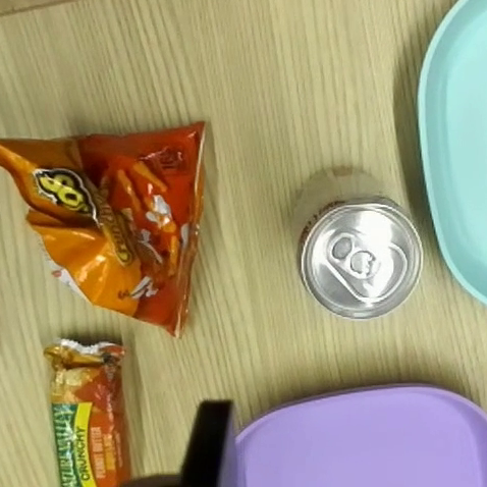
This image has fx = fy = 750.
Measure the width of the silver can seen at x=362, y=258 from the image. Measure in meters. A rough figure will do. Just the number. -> 0.05
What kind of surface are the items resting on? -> A light wood-grain surface
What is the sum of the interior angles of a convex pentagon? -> The interior angles of a convex pentagon add up to 540 degrees.
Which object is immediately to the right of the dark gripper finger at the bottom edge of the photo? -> A purple plate
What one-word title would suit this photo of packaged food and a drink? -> Snacks
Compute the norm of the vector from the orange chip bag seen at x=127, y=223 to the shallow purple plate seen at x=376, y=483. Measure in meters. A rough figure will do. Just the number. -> 0.23
